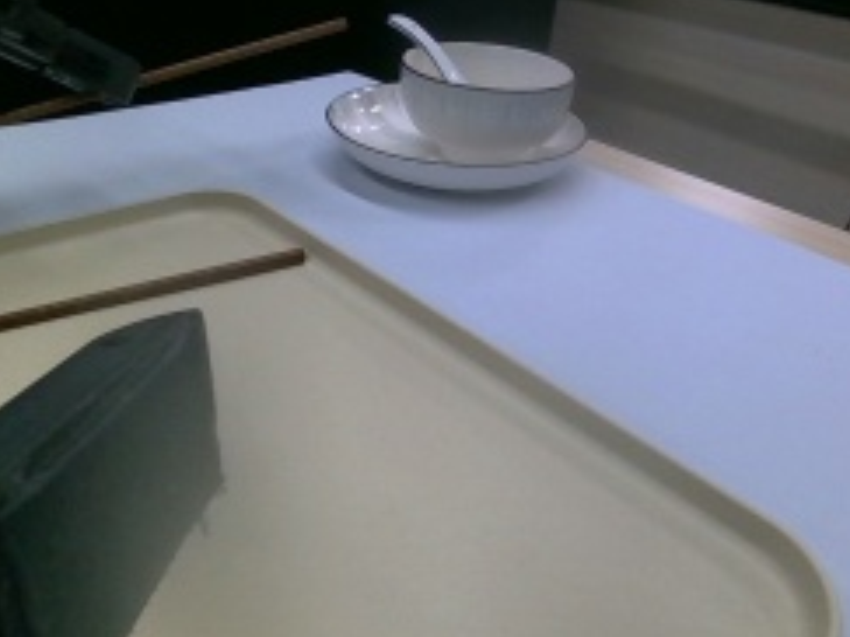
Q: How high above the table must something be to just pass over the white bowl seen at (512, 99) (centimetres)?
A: Its top is 6.6 cm up.
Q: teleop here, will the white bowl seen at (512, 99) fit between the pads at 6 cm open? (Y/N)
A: N
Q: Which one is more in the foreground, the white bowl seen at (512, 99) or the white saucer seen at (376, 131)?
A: The white bowl, it seems.
